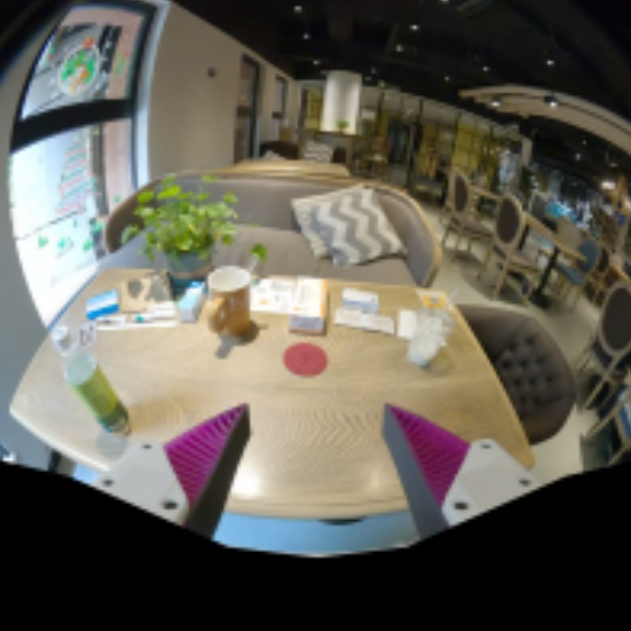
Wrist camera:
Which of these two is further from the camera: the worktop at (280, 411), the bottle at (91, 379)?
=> The worktop is deeper.
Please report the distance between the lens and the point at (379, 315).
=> Looks like 0.71 m.
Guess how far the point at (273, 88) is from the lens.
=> I'd estimate 3.86 m.
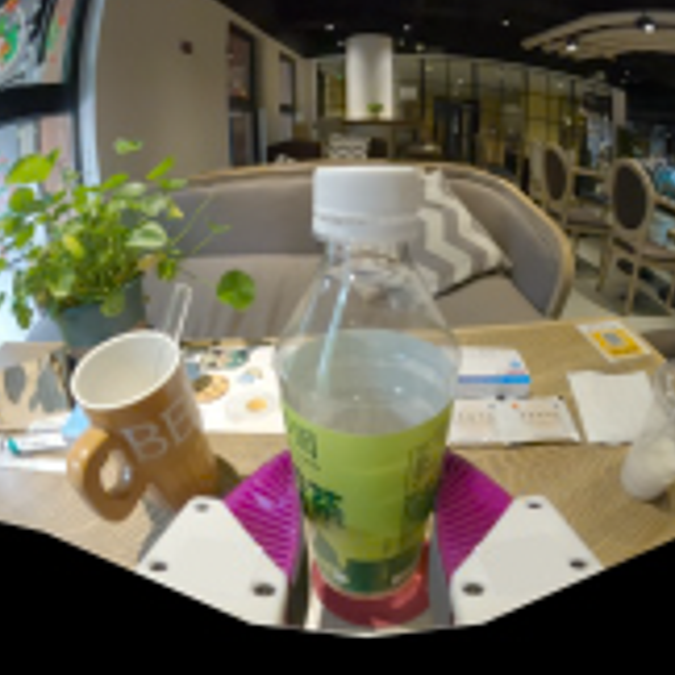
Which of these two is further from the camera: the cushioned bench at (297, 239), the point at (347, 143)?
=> The point at (347, 143) is deeper.
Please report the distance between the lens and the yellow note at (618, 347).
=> Looks like 0.41 m.
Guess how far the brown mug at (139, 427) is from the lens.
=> I'd estimate 0.20 m.
